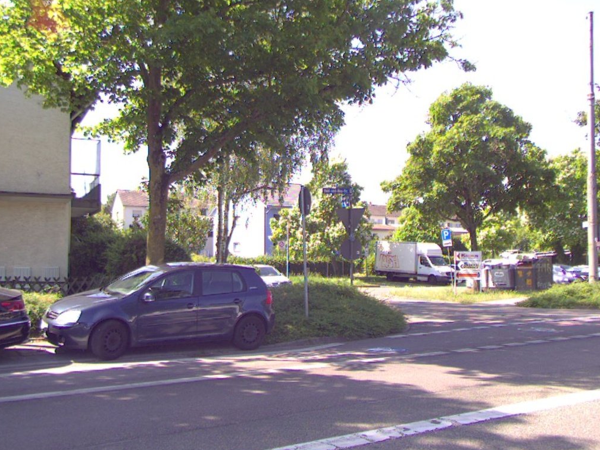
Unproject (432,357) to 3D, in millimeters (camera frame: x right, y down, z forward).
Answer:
(1940, 1891, 8904)

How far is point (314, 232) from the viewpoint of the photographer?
4370 cm

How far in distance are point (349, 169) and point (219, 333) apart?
37.8 m

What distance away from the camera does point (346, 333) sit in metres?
12.2

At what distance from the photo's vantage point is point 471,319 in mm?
15045

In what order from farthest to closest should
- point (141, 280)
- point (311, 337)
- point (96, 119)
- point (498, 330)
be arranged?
point (96, 119), point (498, 330), point (311, 337), point (141, 280)

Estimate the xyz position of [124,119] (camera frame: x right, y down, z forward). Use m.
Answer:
(-4.22, -2.44, 13.80)

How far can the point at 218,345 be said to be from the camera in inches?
402

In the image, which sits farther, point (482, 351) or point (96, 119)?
point (96, 119)

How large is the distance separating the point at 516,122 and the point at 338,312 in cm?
2111

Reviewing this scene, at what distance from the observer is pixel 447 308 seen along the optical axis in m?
18.6

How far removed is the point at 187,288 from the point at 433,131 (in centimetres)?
2081

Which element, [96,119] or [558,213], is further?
[558,213]

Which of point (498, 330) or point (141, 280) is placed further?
point (498, 330)

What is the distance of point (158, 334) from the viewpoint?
31.1 feet

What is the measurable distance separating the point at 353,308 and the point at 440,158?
19.8 m

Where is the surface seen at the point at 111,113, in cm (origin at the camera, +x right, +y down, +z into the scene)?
(-510, -289, 1550)

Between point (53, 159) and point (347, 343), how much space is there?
38.1 ft

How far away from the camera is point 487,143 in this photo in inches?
1046

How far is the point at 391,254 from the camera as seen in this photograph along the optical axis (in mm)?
48386

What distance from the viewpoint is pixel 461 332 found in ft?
40.7

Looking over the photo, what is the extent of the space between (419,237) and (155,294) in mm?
38995

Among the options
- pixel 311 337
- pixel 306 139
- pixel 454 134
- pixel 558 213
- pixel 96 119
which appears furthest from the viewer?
pixel 558 213
